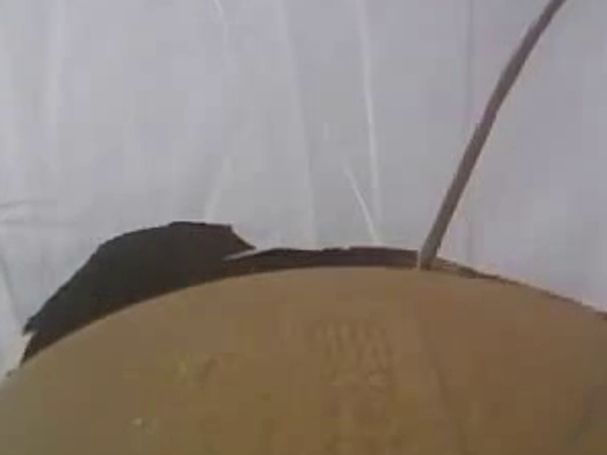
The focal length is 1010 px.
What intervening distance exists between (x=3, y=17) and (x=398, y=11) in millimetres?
271

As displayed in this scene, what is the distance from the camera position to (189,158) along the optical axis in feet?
2.013

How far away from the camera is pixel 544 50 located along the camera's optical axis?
18.74 inches

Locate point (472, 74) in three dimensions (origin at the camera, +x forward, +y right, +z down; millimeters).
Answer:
(499, 83, -75)

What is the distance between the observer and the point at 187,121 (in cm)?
60.2

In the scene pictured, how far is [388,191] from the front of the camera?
551mm

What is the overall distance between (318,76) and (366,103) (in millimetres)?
30

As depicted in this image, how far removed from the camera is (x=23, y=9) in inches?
24.81

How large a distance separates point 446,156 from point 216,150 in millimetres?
147

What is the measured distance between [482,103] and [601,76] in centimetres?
6.0

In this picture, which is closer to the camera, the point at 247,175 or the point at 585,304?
the point at 585,304

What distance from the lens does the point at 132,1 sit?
0.586 metres

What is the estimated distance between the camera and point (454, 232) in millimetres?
541

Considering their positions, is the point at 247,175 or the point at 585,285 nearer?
the point at 585,285

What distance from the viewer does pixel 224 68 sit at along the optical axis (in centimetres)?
57.3

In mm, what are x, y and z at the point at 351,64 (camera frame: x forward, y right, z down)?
(531, 25, -85)

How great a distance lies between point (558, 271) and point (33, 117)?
353 millimetres

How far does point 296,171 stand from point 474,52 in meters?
0.132

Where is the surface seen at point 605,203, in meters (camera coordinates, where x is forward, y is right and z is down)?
(0.491, 0.147, -0.011)

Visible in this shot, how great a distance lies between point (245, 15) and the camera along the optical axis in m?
0.552
